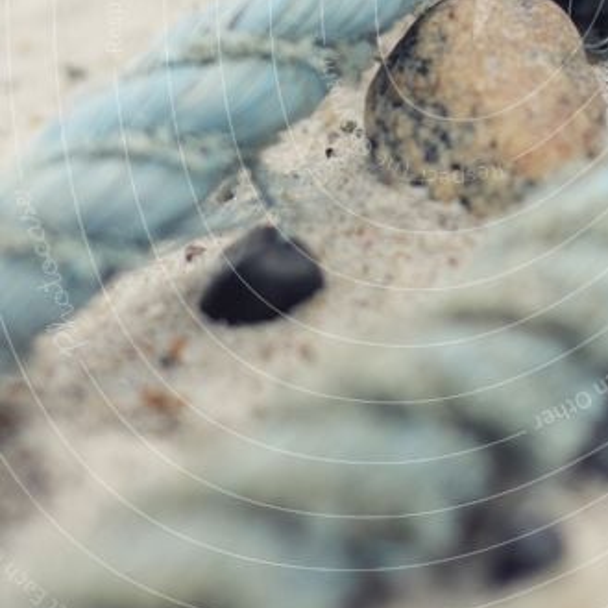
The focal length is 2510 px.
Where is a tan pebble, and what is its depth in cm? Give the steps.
Pixel: (485, 98)
Endpoints: (372, 154), (583, 48)
Size in the image = sqrt((583 - 372)^2 + (154 - 48)^2) = 236 px
Actual size: about 4.1 cm
Distance = focal length * actual size / size in the image = 2510 * 4.1 / 236 = 43.6 cm
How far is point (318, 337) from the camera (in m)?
0.417
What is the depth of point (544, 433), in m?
0.384
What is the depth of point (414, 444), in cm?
37.3
